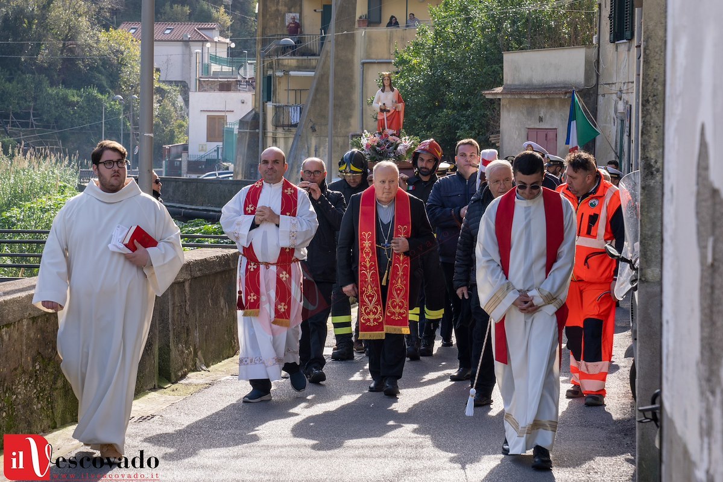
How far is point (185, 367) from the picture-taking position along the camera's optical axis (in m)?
9.34

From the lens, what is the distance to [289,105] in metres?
48.2

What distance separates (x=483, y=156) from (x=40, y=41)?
194 ft

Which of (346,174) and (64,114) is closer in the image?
(346,174)

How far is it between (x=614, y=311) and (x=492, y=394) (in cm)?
124

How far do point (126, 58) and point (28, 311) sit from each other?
227ft

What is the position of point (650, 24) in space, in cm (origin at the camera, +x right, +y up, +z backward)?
(157, 117, -564)

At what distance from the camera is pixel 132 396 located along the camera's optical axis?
21.9 feet

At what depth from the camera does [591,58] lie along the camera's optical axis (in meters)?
26.2

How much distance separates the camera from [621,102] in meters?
22.8

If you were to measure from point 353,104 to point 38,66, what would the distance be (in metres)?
33.5

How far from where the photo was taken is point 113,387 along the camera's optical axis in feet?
21.3

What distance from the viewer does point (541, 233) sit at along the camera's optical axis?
6.82 metres

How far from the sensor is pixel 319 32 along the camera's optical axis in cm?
4938

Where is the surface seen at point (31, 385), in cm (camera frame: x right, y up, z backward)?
(-217, -95, -684)

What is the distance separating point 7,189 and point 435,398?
63.4 feet

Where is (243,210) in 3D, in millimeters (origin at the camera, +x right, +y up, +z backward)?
(-1008, 257, -8859)

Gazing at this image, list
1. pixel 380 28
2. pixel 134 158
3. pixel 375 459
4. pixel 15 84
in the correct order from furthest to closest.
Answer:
pixel 134 158 > pixel 15 84 > pixel 380 28 > pixel 375 459

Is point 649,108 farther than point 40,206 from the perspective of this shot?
No

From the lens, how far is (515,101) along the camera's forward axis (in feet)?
94.3

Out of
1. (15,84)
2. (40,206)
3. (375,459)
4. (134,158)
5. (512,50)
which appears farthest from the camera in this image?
(134,158)

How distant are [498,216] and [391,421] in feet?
6.23

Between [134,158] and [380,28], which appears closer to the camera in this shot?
[380,28]
